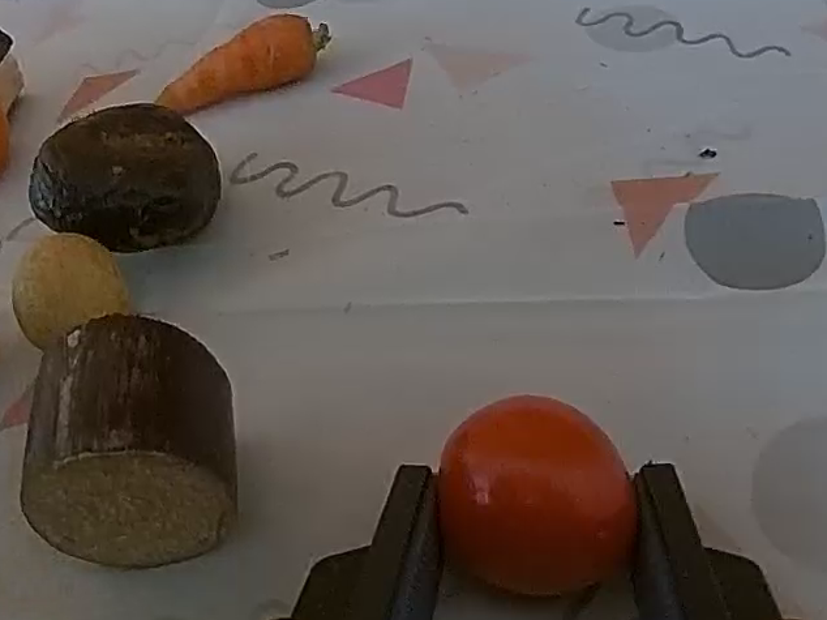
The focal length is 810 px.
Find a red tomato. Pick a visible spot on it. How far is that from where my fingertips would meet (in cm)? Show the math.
Where the fingertips would meet: pixel (539, 497), depth ≈ 12.9 cm
Red tomato: pixel (539, 495), depth ≈ 10.5 cm
Ahead = object depth - fingertip depth = 10.5 - 12.9 = -2.4 cm
Right of the fingertips ≈ 0.0 cm
Down from the fingertips ≈ -0.7 cm
Straight-line distance = sqrt(ahead^2 + right^2 + down^2) = sqrt((-2.4)^2 + 0.0^2 + (-0.7)^2) = 2.5 cm
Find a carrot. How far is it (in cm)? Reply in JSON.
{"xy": [252, 64], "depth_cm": 21.9}
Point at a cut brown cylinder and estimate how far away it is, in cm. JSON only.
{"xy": [131, 456], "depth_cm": 9.9}
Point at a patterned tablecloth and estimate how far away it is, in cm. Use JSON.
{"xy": [813, 149], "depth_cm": 19.2}
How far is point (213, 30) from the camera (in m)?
0.258
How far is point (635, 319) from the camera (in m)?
0.155
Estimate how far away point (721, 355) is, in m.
0.147
